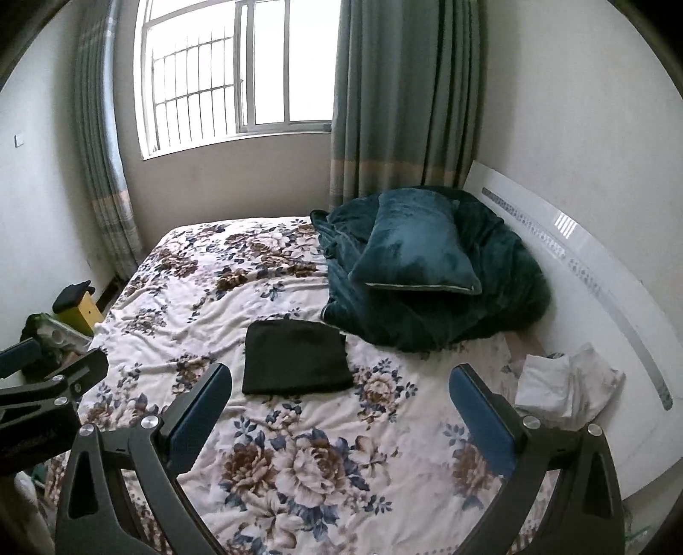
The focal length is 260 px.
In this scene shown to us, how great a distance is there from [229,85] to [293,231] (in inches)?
48.98

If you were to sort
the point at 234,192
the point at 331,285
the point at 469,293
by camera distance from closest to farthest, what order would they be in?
the point at 469,293
the point at 331,285
the point at 234,192

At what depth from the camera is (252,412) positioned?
0.650 m

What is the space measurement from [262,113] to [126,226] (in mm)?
1332

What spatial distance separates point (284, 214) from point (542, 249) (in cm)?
160.9

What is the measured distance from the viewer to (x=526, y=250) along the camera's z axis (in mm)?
894

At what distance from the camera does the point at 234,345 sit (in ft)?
2.694

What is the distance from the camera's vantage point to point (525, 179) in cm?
98.2

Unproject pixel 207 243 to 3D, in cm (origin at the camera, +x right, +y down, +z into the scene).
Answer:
(-73.1, -25.9, 129.9)

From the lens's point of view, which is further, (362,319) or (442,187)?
(442,187)

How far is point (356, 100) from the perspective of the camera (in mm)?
1210

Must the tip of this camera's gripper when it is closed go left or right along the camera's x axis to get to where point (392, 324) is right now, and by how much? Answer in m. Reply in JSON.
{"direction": "right", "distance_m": 0.167}

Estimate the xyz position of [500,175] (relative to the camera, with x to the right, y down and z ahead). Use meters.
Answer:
(0.904, -0.645, 1.163)

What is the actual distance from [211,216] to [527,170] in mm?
2042

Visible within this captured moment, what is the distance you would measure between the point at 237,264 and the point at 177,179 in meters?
1.023

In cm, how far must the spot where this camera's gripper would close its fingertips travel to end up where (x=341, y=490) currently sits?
58.5

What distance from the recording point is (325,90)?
1348 millimetres

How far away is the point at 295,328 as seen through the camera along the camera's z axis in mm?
866

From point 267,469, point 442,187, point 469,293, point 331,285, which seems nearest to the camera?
point 267,469

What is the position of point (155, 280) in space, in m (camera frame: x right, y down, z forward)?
(-0.911, -0.048, 1.063)

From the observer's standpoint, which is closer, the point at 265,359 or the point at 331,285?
the point at 265,359

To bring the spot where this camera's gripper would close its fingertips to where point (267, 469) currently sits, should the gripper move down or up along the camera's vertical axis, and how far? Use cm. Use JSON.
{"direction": "down", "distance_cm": 41.5}

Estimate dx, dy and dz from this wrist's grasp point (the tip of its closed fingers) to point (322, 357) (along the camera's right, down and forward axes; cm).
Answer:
(-5.4, 17.1, 65.3)

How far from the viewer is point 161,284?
40.82 inches

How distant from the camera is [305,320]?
92.1 centimetres

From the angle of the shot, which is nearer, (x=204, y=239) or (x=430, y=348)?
(x=430, y=348)

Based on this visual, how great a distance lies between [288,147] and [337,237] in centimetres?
80.3
